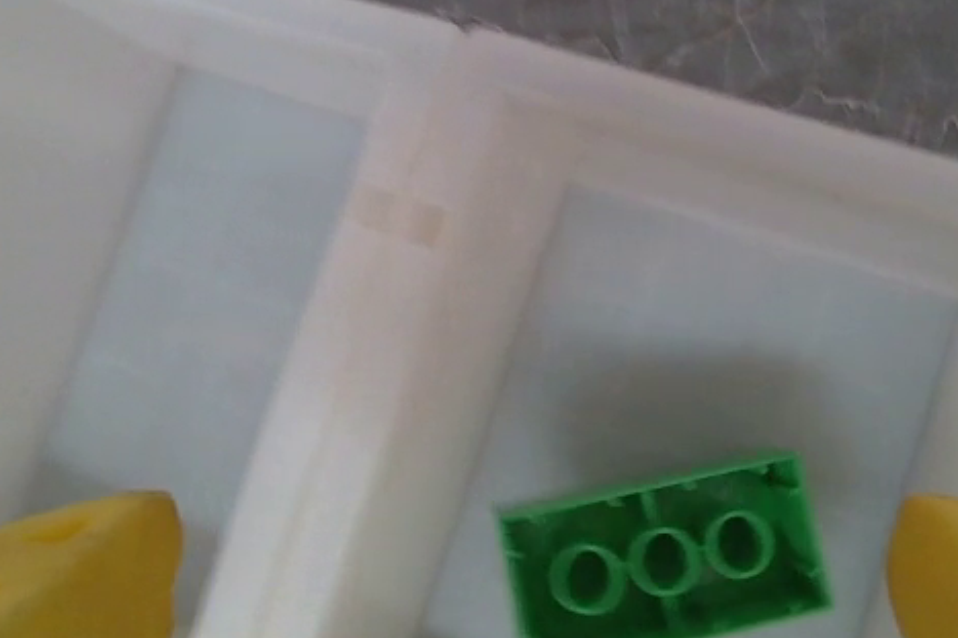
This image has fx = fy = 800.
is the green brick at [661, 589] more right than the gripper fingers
yes
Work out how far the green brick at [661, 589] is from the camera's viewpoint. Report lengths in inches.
~6.6 inches
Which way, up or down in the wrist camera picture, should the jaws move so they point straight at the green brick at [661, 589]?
down
